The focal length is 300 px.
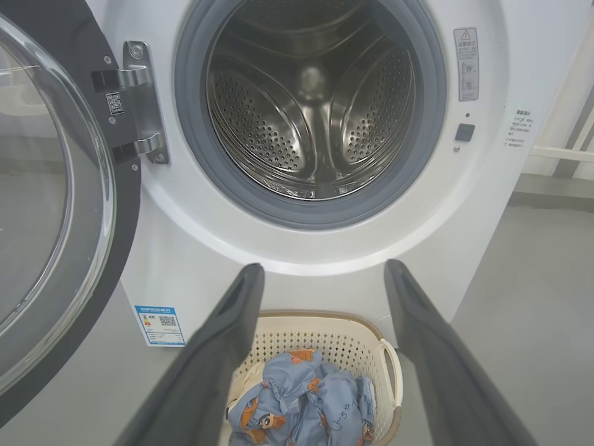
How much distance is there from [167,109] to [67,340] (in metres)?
0.27

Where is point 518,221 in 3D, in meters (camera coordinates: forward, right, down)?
(1.100, 0.853, -0.004)

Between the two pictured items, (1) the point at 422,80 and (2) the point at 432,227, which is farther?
(2) the point at 432,227

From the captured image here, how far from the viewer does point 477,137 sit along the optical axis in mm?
385

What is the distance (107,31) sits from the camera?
32.2cm

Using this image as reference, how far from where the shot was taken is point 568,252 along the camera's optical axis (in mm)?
937

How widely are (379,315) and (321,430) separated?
20.4cm

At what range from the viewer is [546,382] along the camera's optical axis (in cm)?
56.3

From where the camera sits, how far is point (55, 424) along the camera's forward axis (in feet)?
1.69

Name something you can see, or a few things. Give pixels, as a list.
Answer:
- steel drum (313, 111)

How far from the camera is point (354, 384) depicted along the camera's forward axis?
483 millimetres

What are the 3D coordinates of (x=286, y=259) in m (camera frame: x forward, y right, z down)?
(0.506, -0.017, 0.059)

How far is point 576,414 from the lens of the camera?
0.51m

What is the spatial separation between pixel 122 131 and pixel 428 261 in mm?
450

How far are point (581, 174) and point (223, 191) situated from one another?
1675 mm

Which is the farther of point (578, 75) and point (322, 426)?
point (578, 75)

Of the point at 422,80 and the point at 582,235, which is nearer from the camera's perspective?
the point at 422,80

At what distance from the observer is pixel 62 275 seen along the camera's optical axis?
0.31 meters
